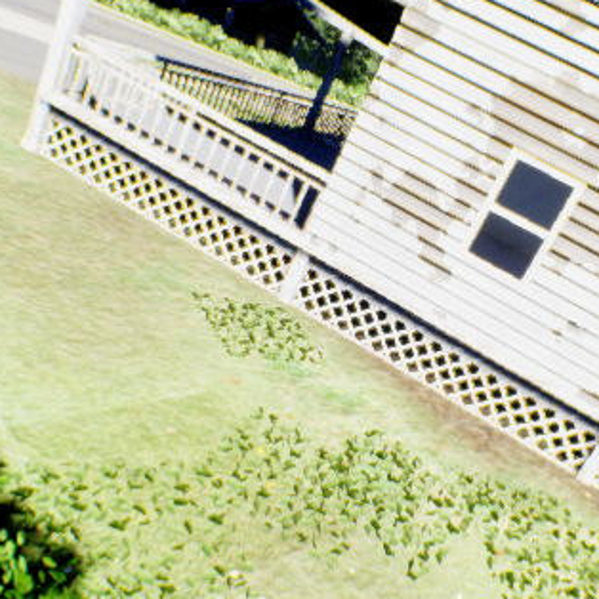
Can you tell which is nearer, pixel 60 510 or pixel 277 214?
pixel 60 510

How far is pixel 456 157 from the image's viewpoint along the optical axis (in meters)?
7.84

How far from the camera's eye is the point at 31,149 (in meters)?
10.7

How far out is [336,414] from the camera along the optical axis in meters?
7.06

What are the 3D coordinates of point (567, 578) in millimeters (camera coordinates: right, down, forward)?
(2713, 2814, 5824)

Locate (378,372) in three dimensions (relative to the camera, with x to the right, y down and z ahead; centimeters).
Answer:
(115, 102, 847)

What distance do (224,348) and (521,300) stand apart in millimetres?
3897

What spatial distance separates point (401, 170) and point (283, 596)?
18.3 ft

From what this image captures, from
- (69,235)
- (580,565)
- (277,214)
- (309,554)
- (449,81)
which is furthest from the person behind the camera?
(277,214)

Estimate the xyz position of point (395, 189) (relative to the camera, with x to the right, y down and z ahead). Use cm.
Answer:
(137, -151, 828)

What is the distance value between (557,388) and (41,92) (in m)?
9.05

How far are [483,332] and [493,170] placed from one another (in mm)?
2191

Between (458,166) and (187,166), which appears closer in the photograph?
(458,166)

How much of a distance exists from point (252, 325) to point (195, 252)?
2.06 meters

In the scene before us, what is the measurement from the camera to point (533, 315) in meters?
7.81

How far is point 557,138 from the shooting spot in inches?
286

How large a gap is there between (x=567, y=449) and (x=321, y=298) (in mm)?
4442

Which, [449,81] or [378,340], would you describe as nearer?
[449,81]

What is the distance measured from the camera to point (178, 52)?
107ft

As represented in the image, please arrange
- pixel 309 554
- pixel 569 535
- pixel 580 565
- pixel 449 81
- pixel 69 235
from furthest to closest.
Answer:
pixel 69 235 > pixel 449 81 > pixel 569 535 > pixel 580 565 > pixel 309 554

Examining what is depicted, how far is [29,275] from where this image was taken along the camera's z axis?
23.7ft

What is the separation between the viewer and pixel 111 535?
14.7 feet

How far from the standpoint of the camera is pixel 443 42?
764 centimetres
